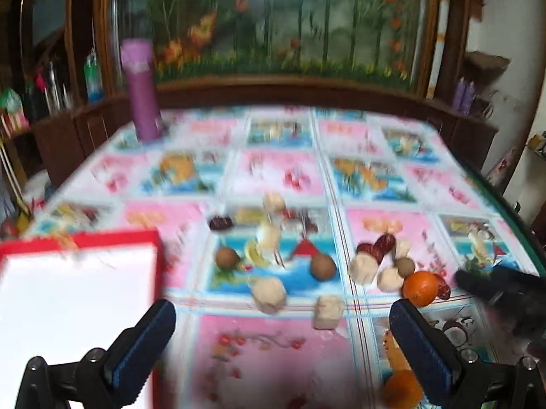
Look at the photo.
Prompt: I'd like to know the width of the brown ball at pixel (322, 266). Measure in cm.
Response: approximately 2.4 cm

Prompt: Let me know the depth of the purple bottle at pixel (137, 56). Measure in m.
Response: approximately 0.333 m

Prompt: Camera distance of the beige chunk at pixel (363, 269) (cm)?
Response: approximately 22.1 cm

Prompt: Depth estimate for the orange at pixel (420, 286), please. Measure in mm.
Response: approximately 193 mm

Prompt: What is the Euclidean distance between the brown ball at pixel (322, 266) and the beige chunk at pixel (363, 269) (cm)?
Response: approximately 3.9 cm

